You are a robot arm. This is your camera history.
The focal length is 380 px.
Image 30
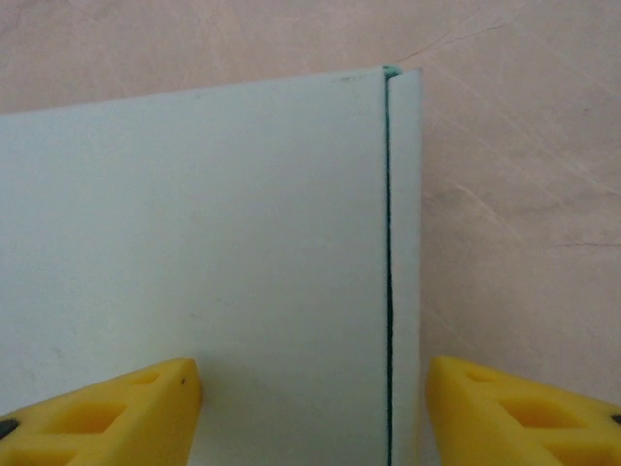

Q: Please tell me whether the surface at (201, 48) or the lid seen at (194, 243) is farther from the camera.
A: the surface at (201, 48)
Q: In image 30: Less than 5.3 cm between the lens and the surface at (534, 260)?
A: nope
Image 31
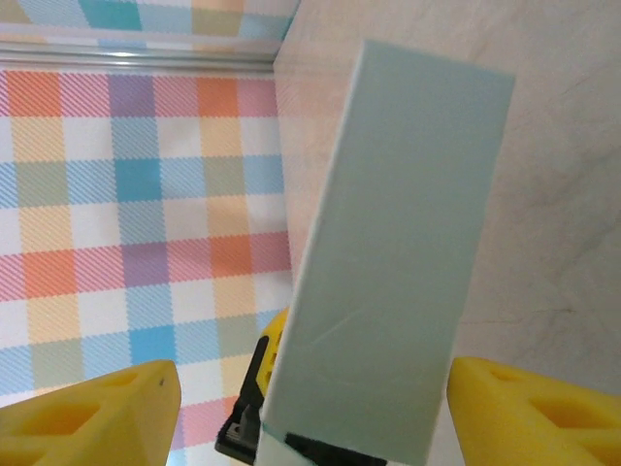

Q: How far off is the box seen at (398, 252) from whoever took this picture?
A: 10 cm
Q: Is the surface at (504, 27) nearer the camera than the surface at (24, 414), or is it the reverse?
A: the surface at (24, 414)
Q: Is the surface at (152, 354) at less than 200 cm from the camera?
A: yep
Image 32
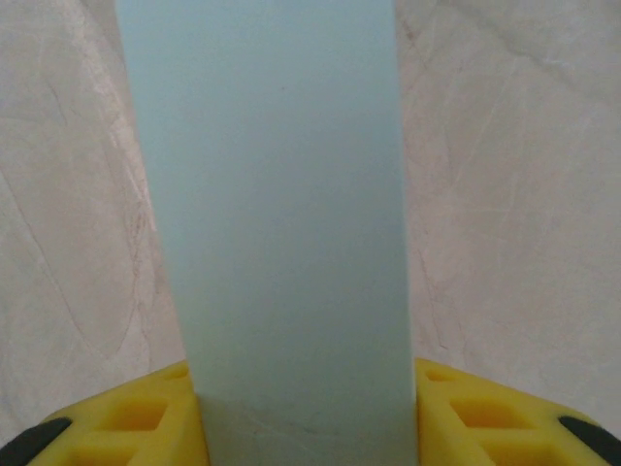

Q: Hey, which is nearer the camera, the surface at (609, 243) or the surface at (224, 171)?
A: the surface at (224, 171)
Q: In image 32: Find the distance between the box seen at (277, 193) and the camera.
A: 6 cm
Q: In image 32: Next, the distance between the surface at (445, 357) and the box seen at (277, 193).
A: 16 cm
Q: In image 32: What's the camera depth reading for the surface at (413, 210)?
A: 17 cm
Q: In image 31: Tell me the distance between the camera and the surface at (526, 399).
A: 7 cm
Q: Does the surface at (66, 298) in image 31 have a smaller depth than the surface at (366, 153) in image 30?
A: nope
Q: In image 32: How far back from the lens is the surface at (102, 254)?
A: 18 cm
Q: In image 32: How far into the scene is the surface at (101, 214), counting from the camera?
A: 17 cm
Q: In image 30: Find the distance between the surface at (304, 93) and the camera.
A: 8 cm
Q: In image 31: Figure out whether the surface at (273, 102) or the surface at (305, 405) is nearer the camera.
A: the surface at (305, 405)
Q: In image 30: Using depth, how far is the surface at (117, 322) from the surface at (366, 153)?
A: 8 cm
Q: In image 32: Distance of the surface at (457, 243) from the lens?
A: 17 cm
